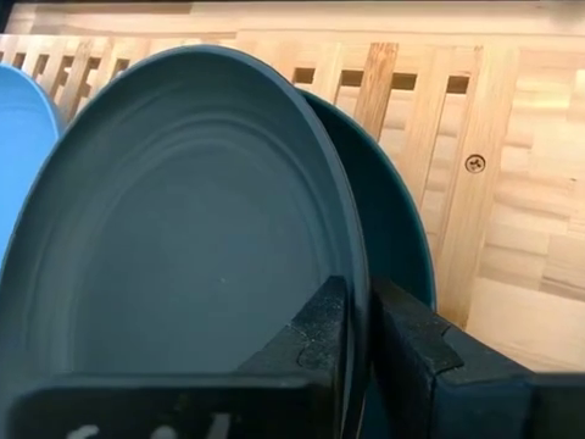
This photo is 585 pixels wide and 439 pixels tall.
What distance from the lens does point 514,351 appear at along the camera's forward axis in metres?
0.286

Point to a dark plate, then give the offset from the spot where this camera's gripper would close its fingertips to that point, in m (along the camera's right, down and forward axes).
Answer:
(180, 232), offset (-0.062, -0.014, 0.052)

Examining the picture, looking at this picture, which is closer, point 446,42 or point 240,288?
point 240,288

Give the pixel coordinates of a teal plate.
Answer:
(405, 245)

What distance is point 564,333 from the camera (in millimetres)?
275

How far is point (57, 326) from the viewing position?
178 mm

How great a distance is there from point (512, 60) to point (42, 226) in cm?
22.3

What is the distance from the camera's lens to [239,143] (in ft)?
0.475

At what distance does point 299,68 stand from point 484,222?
0.416 feet

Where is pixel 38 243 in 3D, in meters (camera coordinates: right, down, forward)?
(-0.112, 0.010, 0.183)

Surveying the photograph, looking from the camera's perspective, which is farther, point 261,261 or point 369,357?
point 261,261

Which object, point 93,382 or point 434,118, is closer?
point 93,382

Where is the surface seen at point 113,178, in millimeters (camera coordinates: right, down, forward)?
(-76, -18, 177)

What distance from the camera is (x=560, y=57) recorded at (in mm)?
313

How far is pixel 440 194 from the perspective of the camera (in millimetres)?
173

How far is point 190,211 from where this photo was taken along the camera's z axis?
158 millimetres

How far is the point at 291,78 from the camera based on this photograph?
0.718 feet

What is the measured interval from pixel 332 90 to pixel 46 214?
14.7 cm

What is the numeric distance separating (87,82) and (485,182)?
0.872 feet
